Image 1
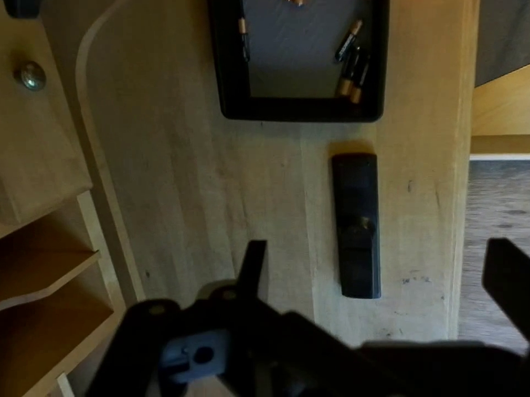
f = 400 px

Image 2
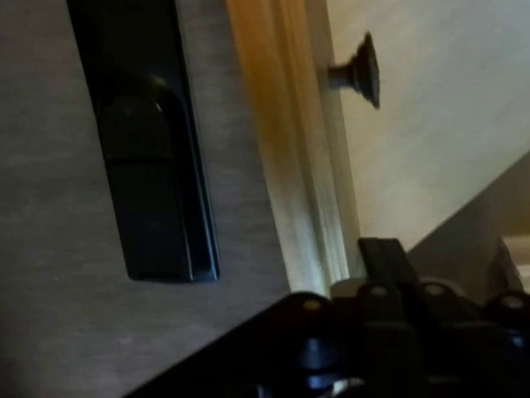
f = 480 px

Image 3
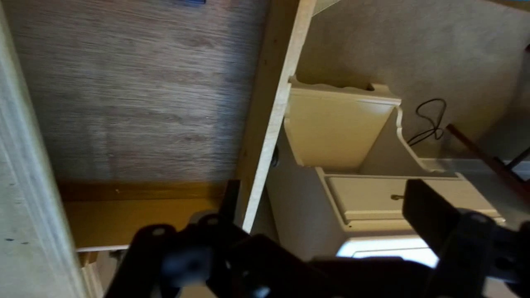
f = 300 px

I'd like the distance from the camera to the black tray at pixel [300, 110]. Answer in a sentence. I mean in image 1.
The photo places the black tray at pixel [300, 110] at a depth of 430mm.
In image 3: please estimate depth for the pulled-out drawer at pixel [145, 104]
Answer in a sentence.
Judging by eye, the pulled-out drawer at pixel [145, 104] is 331mm from the camera.
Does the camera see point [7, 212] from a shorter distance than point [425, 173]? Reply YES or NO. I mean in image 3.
YES
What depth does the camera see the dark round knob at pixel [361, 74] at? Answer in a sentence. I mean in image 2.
The dark round knob at pixel [361, 74] has a depth from the camera of 186mm.
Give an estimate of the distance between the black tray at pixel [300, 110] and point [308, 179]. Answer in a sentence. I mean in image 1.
The segment joining the black tray at pixel [300, 110] and point [308, 179] has a length of 95mm.
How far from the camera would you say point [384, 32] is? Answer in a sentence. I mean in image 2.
The photo places point [384, 32] at a depth of 417mm.
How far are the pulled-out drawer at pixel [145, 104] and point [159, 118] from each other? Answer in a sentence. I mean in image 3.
distance from the pulled-out drawer at pixel [145, 104] to point [159, 118] is roughly 23mm
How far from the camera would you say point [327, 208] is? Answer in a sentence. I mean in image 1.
The camera's distance to point [327, 208] comes out to 500mm.
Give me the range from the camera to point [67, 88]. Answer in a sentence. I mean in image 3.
The range from the camera to point [67, 88] is 302mm.
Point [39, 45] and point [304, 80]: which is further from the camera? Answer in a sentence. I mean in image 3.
In terms of distance to the camera, between point [39, 45] and point [304, 80] the larger belongs to point [304, 80].
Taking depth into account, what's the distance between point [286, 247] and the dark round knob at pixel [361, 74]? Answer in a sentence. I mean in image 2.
The straight-line distance between point [286, 247] and the dark round knob at pixel [361, 74] is 74mm.
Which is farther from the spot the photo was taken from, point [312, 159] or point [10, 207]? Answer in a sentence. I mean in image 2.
Of point [312, 159] and point [10, 207], the one with the larger depth is point [10, 207].
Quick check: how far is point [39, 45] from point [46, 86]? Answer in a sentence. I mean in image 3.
Point [46, 86] lies at a distance from point [39, 45] of about 40mm.
